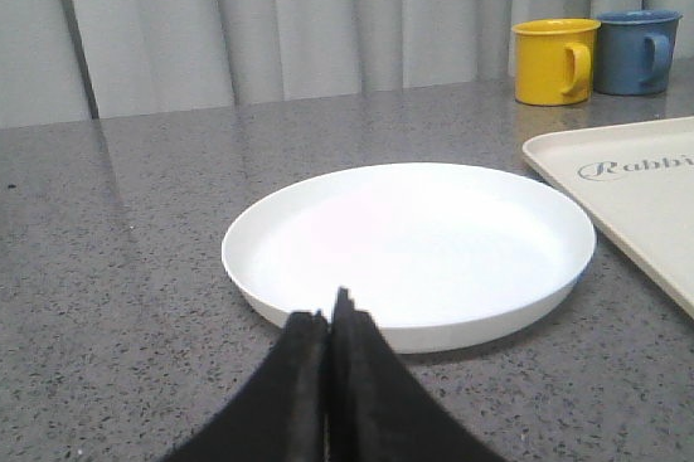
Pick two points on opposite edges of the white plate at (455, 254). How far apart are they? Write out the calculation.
Physical size ≈ 17.4 cm
Edges: (222, 257), (590, 257)
Size in the image = 590 - 222 = 368 px
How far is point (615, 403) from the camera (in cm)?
22.0
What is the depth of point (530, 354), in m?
0.249
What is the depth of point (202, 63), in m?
0.687
